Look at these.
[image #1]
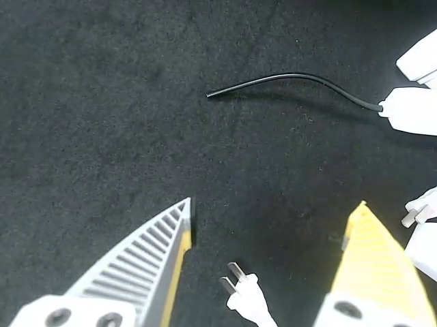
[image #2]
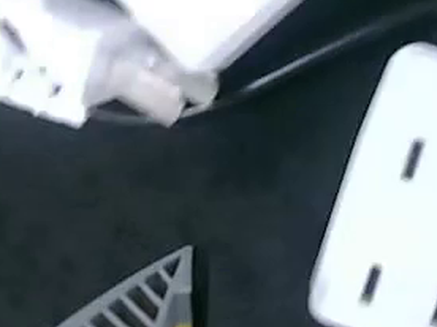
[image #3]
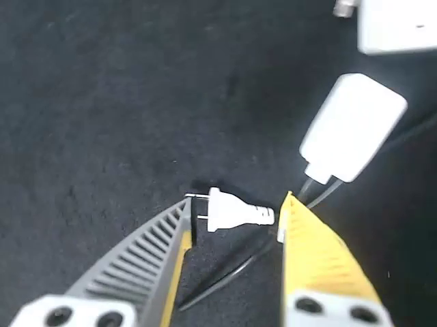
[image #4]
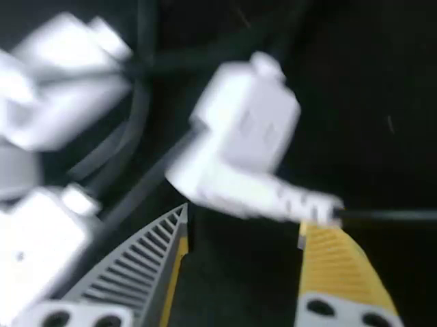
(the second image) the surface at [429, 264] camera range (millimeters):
119
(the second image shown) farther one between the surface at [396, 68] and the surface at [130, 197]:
surface at [130, 197]
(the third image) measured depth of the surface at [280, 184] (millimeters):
182
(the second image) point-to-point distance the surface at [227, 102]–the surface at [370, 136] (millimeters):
34
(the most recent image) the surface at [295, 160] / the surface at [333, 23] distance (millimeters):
59
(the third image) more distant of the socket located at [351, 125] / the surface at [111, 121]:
surface at [111, 121]
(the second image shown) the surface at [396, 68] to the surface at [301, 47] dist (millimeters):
24
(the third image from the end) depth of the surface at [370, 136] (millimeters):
120
